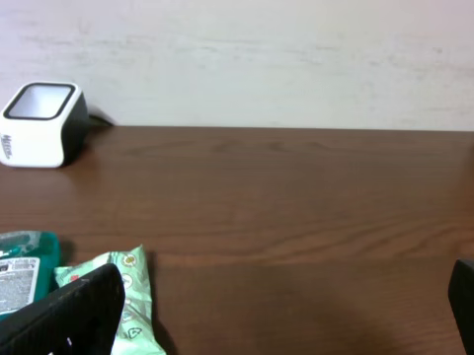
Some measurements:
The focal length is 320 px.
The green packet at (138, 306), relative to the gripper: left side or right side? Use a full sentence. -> The lateral correction needed for the green packet at (138, 306) is to the left.
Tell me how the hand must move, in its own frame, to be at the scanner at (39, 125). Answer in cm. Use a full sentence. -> Using the gripper's own axes, the move from the fingertips to the scanner at (39, 125) is 31.0 cm to the left, 3.8 cm down and 32.0 cm forward.
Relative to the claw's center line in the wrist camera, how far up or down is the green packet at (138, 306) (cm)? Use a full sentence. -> To line the gripper up with the green packet at (138, 306) in its own frame, it must move 12.3 cm down.
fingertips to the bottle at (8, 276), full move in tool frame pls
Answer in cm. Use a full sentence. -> In the end effector's own frame, reaching the bottle at (8, 276) takes a move of 20.7 cm to the left, 9.7 cm down and 11.3 cm forward.
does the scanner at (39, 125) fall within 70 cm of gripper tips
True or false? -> True
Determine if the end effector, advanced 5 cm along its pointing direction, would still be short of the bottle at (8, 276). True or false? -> True
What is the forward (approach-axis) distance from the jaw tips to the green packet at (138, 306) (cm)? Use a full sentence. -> The approach-axis offset between the TCP and the green packet at (138, 306) is 11.0 cm.
